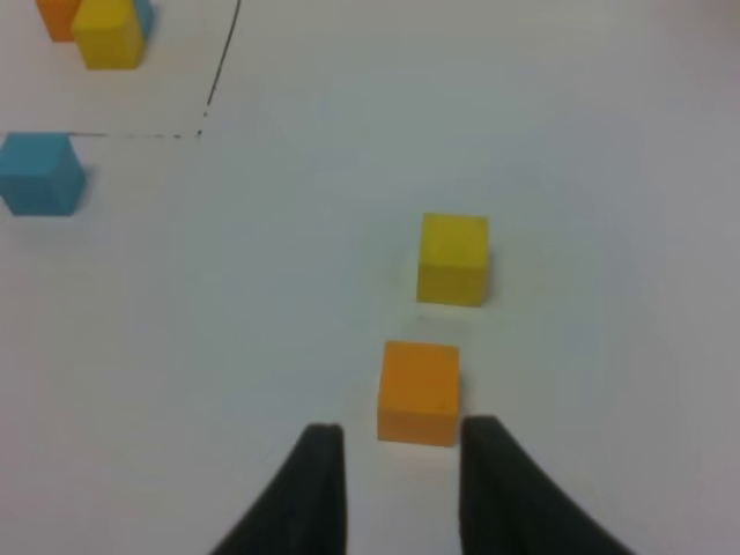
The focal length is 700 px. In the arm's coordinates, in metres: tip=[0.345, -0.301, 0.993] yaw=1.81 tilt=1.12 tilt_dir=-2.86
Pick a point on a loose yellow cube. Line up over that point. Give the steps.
Loose yellow cube: pixel (452, 258)
Spot straight below the gripper: below the image
Error right in the image ≈ 0.038 m
Error up in the image ≈ 0.224 m
Image right, in the arm's axes = (cos(yaw), sin(yaw)) = (cos(1.81), sin(1.81)) = (-0.237, 0.972)
Image up, in the arm's axes = (-sin(yaw), cos(yaw)) = (-0.972, -0.237)
Move = error right × image right + error up × image up = 0.038 × (-0.237, 0.972) + 0.224 × (-0.972, -0.237) = (-0.227, -0.016) m
New position = tip + move = (0.345, -0.301) + (-0.227, -0.016) = (0.118, -0.317) m
Distance to move = √((-0.227)² + (-0.016)²) = 0.228 m
Already lined up (within 0.02 m)? 0.228 ≥ 0.02, so no
